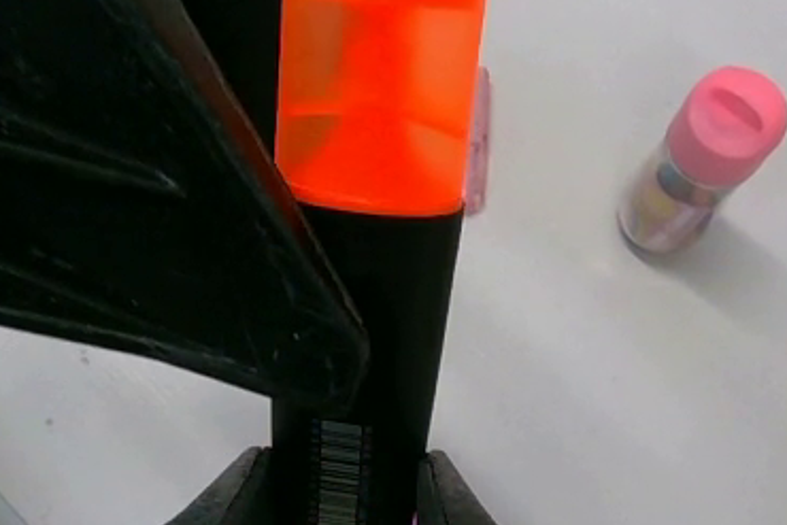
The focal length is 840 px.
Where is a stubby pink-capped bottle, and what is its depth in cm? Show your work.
Pixel: (730, 124)
Edge pixels: (667, 133), (732, 188)
Apparent size = √((732 - 667)² + (188 - 133)²) = 85 px
Physical size ≈ 3.7 cm
Depth = focal length · physical size / apparent size = 840 · 3.7 / 85 = 36.6 cm
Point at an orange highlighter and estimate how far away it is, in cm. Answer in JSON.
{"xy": [381, 37], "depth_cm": 10.2}
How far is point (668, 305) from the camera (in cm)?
45.0
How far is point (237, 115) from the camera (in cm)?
10.7
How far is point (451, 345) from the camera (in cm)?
45.2
